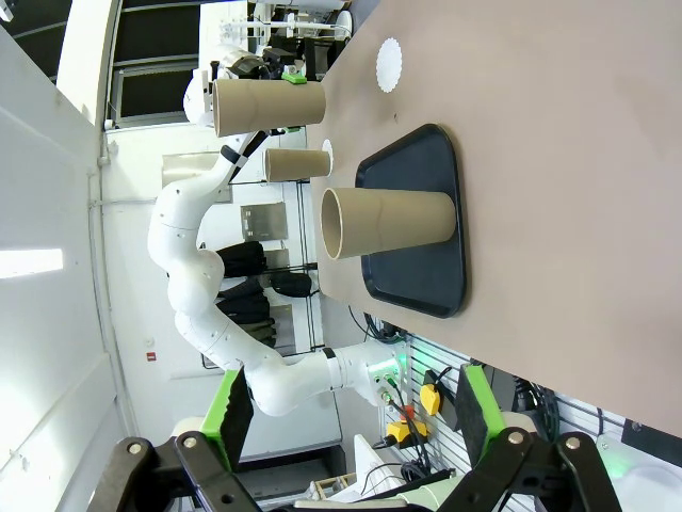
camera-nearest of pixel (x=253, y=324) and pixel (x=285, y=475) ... pixel (x=253, y=324)
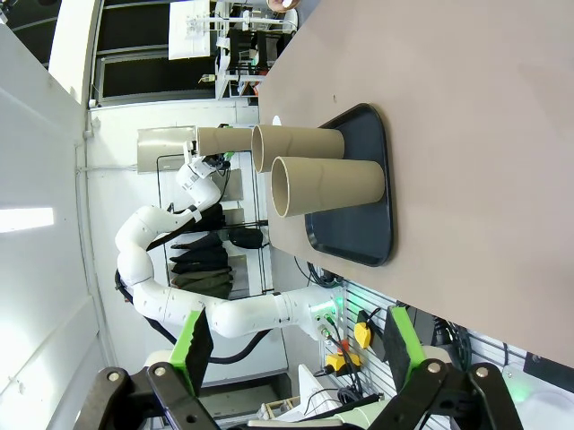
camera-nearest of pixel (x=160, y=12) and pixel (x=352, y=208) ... pixel (x=352, y=208)
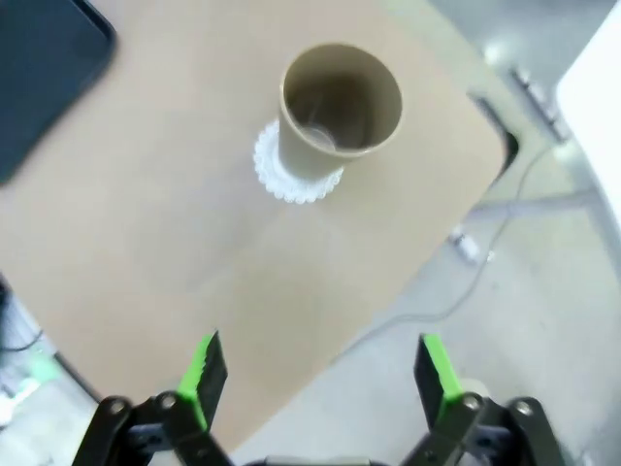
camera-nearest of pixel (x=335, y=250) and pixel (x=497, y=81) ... pixel (x=335, y=250)
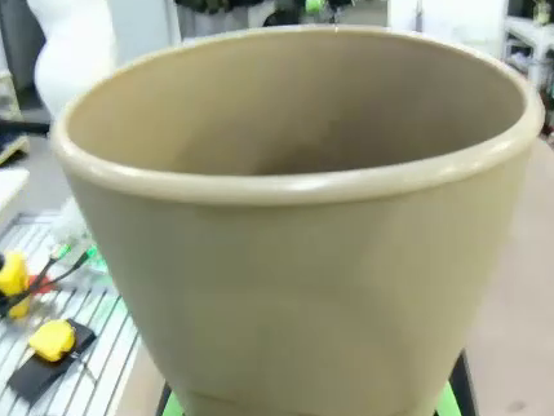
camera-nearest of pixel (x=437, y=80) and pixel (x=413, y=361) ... pixel (x=413, y=361)
